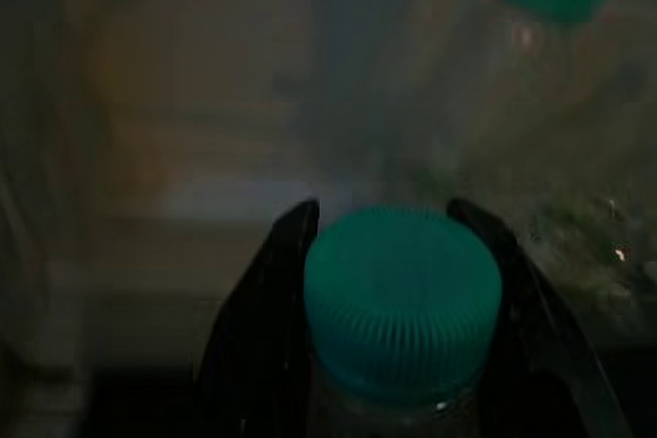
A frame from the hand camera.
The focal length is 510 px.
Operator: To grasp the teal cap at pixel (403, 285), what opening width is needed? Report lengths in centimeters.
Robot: 2.6
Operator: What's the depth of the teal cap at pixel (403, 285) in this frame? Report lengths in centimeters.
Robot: 6.9
